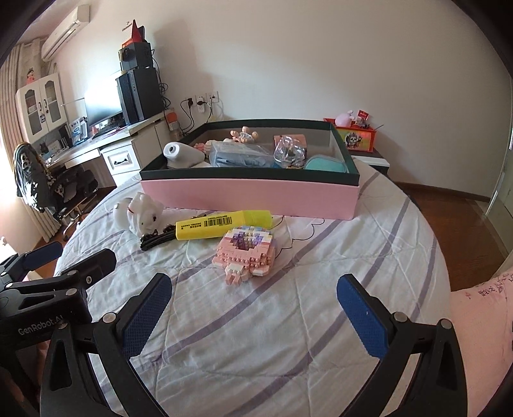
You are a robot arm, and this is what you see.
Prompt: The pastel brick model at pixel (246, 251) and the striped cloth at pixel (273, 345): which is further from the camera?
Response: The pastel brick model

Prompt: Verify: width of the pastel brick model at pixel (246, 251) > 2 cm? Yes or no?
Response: Yes

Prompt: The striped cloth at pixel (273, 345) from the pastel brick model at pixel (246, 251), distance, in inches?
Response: 3 in

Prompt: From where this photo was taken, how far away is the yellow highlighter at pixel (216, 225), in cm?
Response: 20 cm

